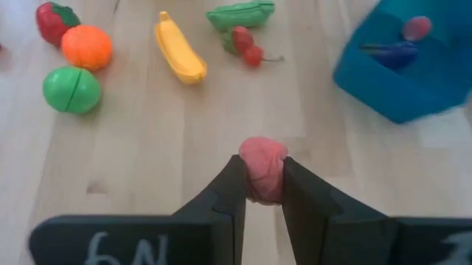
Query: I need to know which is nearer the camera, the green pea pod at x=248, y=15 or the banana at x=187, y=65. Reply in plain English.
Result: From the camera's viewpoint, the closer of the green pea pod at x=248, y=15 and the banana at x=187, y=65 is the banana.
